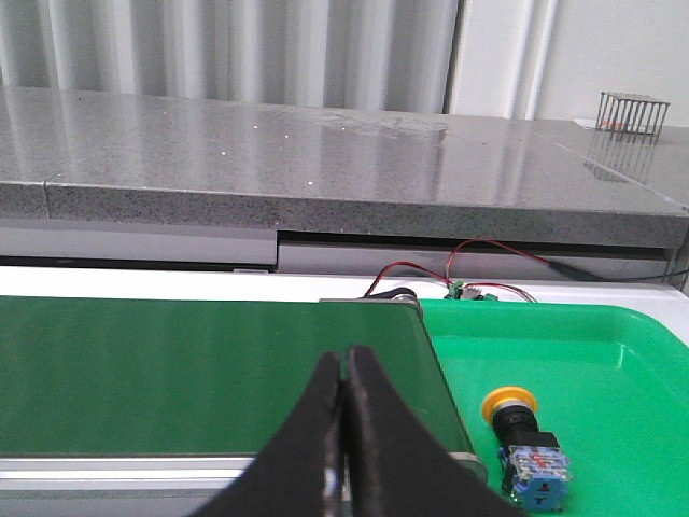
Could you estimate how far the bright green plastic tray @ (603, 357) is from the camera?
approximately 0.476 m
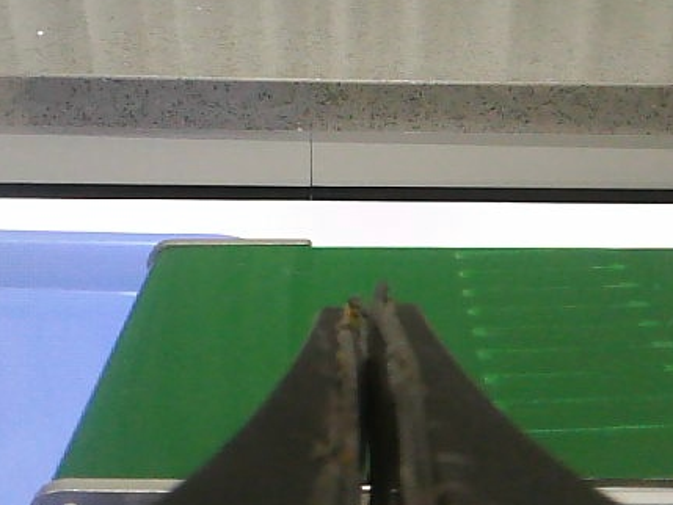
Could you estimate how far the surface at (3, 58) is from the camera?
approximately 0.574 m
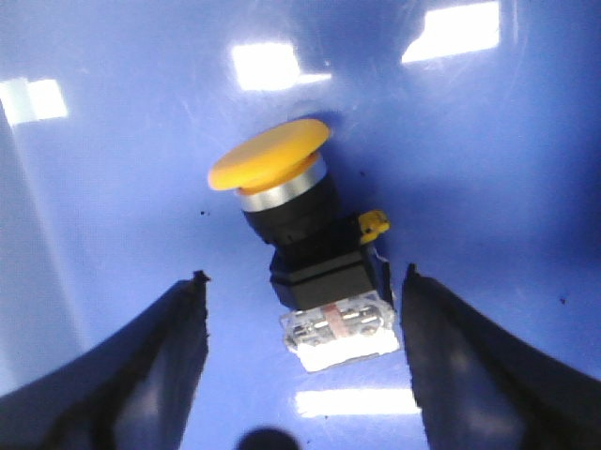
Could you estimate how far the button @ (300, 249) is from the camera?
approximately 0.134 m
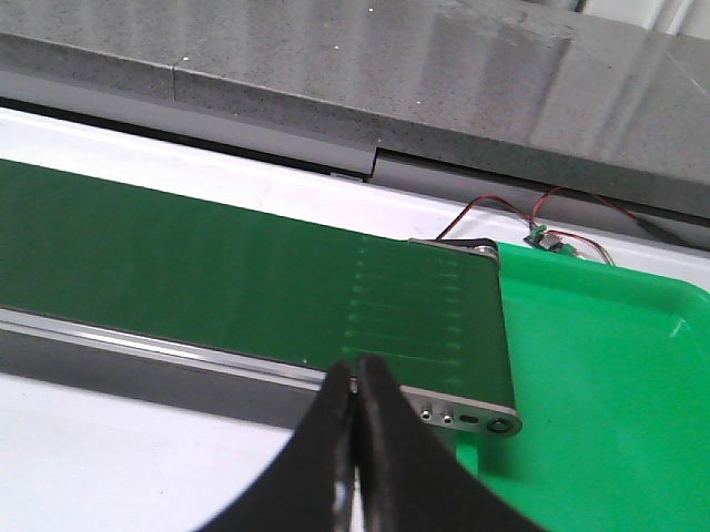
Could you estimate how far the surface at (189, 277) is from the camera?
approximately 0.384 m
